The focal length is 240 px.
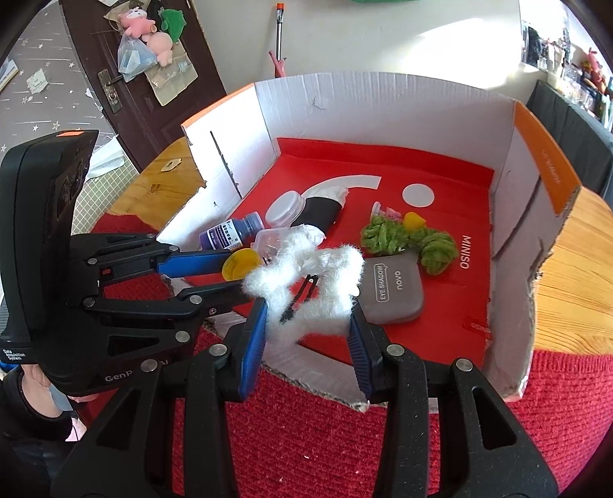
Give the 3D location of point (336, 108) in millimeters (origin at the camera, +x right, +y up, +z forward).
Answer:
(33, 144, 220)

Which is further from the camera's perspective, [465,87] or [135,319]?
[465,87]

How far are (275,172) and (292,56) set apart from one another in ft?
3.854

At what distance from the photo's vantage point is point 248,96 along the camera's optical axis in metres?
0.227

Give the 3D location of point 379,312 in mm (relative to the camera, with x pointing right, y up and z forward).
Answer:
(45, -41, 134)

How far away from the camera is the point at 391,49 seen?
76.6cm

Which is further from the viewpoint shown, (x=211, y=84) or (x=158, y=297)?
(x=211, y=84)

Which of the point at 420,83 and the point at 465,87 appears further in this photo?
the point at 420,83

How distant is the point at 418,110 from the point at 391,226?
0.120 m

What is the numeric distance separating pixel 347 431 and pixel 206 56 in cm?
180.6

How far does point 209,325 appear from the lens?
13.3 cm

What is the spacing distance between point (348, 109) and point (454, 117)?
0.108 metres

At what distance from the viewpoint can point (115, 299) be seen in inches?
3.58

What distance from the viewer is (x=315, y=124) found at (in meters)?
0.245

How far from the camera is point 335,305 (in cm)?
10.5

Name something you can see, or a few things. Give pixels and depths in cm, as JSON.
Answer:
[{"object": "grey eye-shadow case", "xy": [393, 295], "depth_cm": 13.7}, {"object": "white fluffy hair clip", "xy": [307, 276], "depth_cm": 12.3}, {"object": "yellow cap", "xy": [240, 264], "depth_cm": 16.1}]

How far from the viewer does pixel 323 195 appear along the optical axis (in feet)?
0.689

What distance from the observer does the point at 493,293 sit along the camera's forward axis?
134 millimetres
